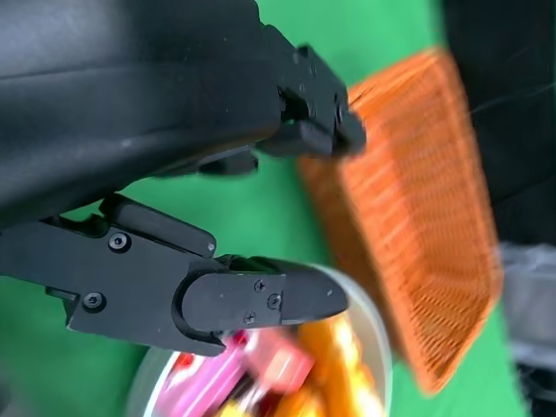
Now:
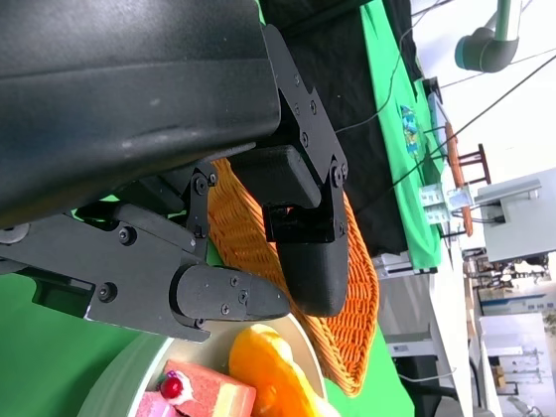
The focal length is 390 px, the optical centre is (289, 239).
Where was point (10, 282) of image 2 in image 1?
hidden
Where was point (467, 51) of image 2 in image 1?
out of view
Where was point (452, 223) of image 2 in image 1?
out of view
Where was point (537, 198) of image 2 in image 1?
out of view
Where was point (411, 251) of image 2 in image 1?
out of view
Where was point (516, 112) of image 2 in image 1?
out of view
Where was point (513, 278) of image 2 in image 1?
out of view
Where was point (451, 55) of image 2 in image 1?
out of view
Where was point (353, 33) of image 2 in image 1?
out of view
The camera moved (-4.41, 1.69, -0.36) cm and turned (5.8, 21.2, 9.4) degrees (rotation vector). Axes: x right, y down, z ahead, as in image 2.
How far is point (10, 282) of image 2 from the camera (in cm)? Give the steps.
Match in image 1: hidden, so can't triangulate
Depth ≈ 22.1 cm
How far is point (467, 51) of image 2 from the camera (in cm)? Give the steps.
Match in image 1: out of view, so can't triangulate
Depth ≈ 136.7 cm
